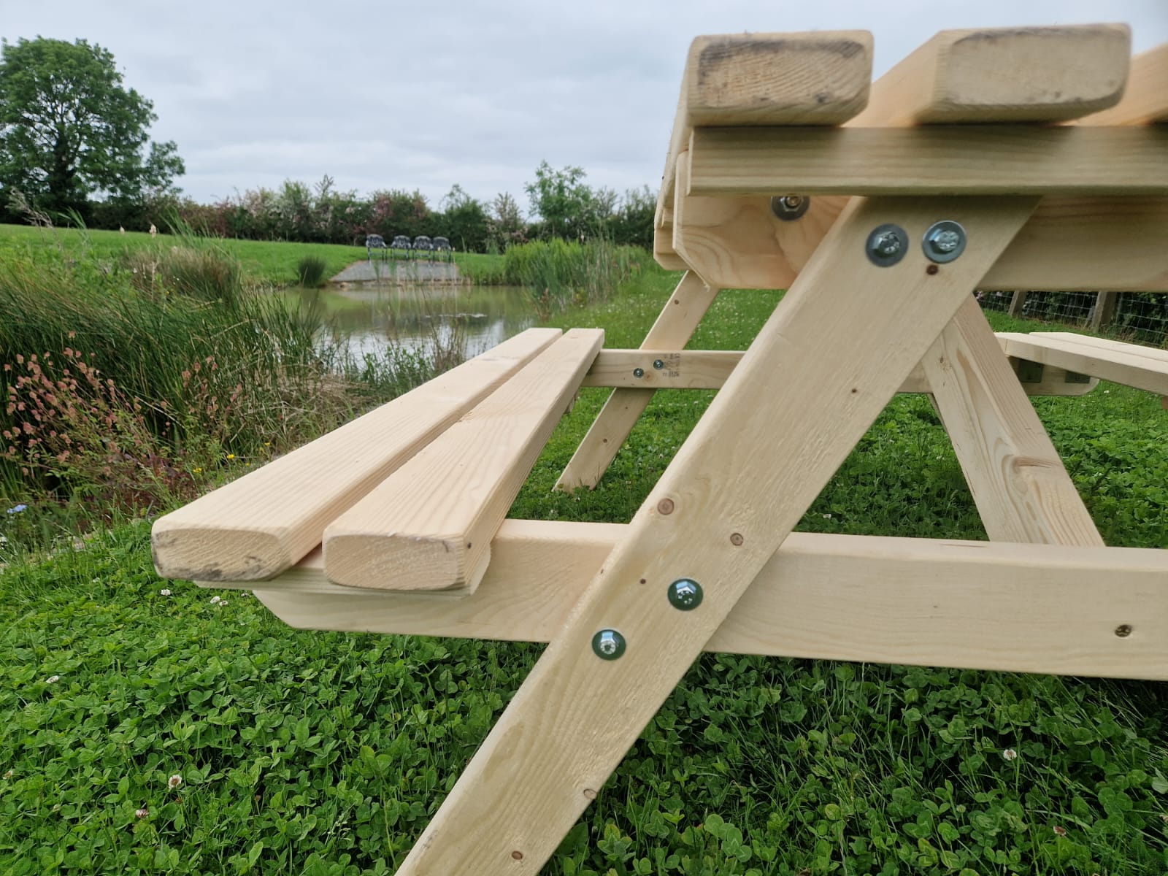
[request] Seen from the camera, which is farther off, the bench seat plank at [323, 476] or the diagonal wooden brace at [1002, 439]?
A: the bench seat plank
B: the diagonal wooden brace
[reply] B
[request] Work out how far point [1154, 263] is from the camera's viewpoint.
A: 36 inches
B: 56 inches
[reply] A
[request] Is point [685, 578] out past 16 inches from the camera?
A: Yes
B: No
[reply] A
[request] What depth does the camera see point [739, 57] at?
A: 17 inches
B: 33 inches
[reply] B
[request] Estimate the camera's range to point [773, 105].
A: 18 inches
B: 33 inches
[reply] B
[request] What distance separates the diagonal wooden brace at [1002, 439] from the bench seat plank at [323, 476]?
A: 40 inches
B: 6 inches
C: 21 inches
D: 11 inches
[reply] A
